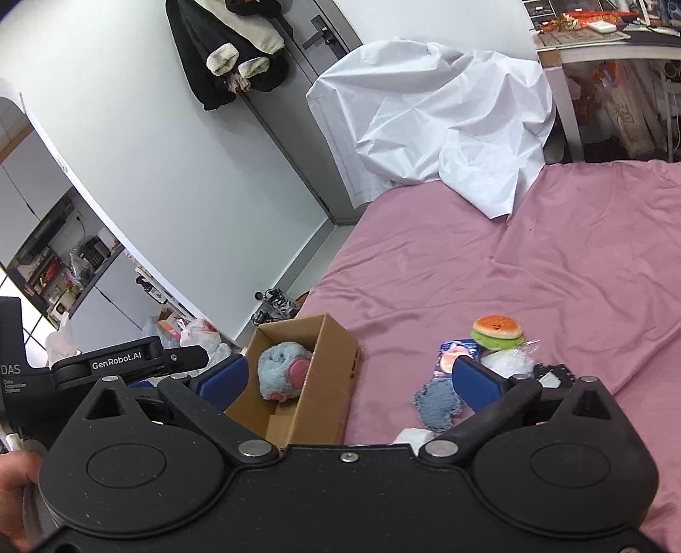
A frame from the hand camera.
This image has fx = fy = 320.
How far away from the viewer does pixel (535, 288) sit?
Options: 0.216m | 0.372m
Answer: 0.372m
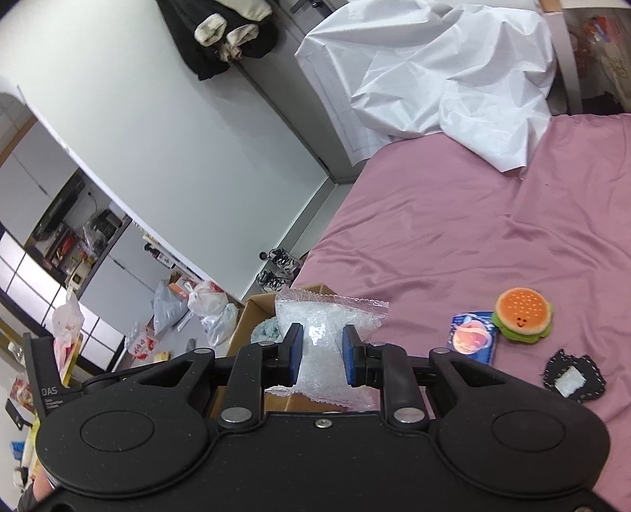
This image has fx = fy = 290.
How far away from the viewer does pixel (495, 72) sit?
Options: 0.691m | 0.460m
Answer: 0.460m
